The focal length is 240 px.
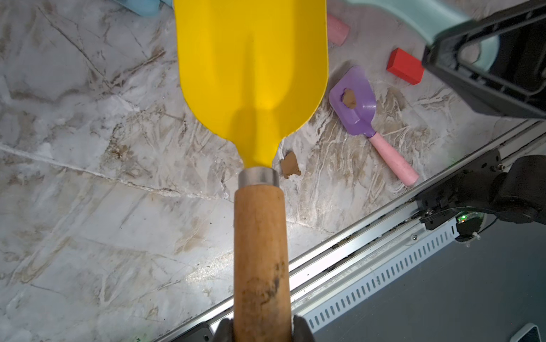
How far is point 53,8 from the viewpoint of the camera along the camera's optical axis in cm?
28.6

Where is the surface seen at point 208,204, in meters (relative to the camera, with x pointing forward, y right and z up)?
(0.337, -0.094, -0.047)

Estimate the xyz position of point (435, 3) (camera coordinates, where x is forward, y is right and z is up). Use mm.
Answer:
(152, 93, 89)

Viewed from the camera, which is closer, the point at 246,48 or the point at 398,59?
the point at 246,48

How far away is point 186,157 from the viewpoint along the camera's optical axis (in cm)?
32.8

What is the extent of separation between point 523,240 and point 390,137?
1.348ft

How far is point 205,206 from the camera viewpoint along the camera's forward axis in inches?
13.23

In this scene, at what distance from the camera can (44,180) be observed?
28.1 centimetres

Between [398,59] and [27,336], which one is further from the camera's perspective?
[398,59]

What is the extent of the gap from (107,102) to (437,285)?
62.8 cm

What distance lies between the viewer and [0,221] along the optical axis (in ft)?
0.878

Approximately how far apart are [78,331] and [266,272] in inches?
14.69

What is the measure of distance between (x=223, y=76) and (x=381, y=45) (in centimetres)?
38.7

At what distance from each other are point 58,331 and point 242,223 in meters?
0.378

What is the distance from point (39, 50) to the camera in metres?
0.281

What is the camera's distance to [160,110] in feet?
1.045

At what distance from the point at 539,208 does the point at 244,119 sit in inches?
17.41

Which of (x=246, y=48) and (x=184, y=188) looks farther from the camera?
(x=184, y=188)

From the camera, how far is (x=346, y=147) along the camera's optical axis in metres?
0.400

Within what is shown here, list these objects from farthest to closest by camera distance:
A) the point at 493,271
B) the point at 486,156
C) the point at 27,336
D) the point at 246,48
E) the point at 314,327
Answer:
the point at 493,271
the point at 486,156
the point at 314,327
the point at 27,336
the point at 246,48

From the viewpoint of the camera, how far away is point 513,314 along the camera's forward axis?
1.743ft

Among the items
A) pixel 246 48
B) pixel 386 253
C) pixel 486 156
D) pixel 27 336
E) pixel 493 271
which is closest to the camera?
pixel 246 48

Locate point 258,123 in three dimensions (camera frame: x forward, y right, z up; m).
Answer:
(0.109, -0.007, 0.019)
